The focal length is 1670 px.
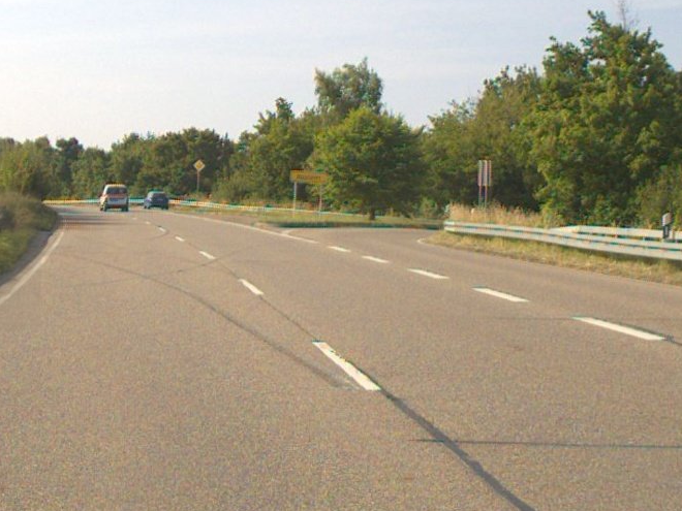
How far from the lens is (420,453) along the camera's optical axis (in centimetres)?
986

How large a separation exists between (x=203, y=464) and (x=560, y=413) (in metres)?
3.25

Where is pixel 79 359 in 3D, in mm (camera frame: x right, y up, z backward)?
(-2316, -885, -14689)

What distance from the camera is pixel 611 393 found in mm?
12926

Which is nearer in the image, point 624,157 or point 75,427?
point 75,427

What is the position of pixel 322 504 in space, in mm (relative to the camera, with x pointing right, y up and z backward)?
(-94, -1145, -8121)

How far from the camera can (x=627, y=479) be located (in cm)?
922

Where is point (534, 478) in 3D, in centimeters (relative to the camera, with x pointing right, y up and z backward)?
(102, -113, -905)

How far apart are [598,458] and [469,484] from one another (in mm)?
1219

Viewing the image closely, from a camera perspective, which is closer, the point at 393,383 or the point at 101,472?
the point at 101,472

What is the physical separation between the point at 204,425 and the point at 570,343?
706 centimetres

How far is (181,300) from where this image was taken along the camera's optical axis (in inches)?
890

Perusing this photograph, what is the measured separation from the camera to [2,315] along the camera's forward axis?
1944 cm

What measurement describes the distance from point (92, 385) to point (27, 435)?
106 inches

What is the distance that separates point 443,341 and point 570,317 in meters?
3.65

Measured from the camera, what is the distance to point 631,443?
1056 centimetres

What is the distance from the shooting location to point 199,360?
14761 mm

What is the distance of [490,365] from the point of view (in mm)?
14759

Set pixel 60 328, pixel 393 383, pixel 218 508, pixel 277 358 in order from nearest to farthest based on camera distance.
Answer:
pixel 218 508
pixel 393 383
pixel 277 358
pixel 60 328

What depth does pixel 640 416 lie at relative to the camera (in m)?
11.5

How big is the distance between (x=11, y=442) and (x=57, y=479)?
135 cm

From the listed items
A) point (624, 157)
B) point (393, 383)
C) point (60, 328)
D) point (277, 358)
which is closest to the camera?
point (393, 383)

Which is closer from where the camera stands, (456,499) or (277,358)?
(456,499)
